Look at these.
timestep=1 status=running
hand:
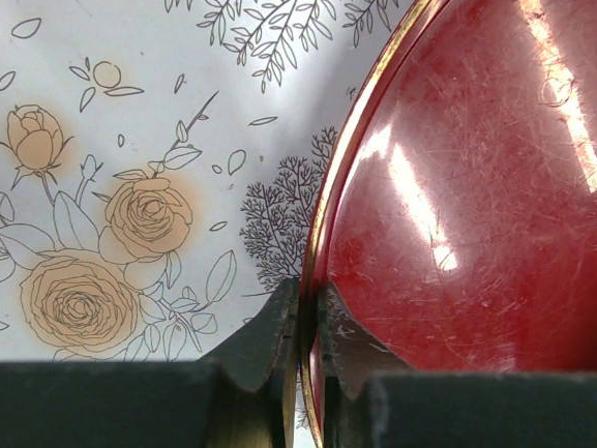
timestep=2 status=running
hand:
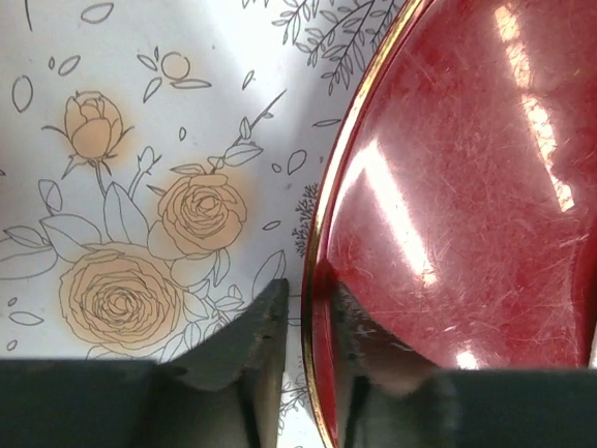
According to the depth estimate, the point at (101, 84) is 12.8 cm from the camera.
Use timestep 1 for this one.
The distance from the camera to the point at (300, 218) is 14.9 cm.
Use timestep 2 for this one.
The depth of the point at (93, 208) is 13.8 cm.
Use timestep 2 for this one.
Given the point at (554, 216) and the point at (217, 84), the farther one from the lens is the point at (554, 216).
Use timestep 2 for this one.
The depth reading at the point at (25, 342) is 14.9 cm.
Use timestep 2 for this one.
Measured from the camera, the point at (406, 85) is 13.3 cm away.
